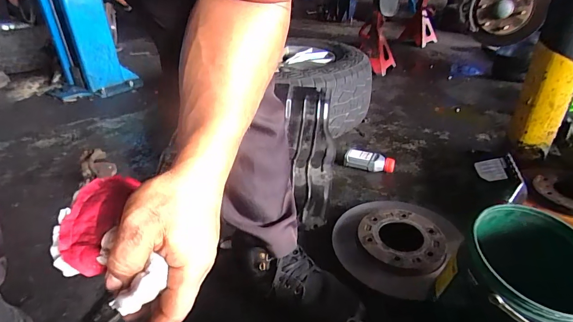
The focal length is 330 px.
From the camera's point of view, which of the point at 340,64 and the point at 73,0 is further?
the point at 73,0

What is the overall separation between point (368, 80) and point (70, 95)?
1.520 meters

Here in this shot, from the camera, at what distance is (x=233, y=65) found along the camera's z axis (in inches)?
12.55

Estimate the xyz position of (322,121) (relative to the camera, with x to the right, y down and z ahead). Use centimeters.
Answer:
(10.9, -12.1, 101.3)

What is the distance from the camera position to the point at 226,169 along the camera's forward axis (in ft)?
0.984

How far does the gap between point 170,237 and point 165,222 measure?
11mm

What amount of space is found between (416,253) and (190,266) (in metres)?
0.545

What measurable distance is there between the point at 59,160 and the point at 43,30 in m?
1.409

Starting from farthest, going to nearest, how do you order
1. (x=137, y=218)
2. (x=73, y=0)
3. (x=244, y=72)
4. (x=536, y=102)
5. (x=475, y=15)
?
(x=73, y=0) → (x=475, y=15) → (x=536, y=102) → (x=244, y=72) → (x=137, y=218)

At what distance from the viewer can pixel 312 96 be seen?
1.043 metres

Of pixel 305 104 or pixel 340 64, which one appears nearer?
pixel 305 104

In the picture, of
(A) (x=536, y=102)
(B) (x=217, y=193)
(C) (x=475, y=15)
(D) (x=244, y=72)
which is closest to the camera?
(B) (x=217, y=193)

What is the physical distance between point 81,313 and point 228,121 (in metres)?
0.584

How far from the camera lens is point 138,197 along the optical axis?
0.820 feet

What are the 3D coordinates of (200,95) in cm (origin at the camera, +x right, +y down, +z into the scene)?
(-8.0, -6.1, 30.9)

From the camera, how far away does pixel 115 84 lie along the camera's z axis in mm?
1823

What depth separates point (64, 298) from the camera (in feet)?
2.160

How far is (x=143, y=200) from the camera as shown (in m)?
0.248

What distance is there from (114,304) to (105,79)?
184.4 cm

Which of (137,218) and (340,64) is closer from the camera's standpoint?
(137,218)

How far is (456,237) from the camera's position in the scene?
72.9 cm

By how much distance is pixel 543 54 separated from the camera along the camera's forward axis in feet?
3.198

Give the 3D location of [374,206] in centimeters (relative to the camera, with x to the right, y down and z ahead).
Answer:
(21.8, 11.4, 83.2)
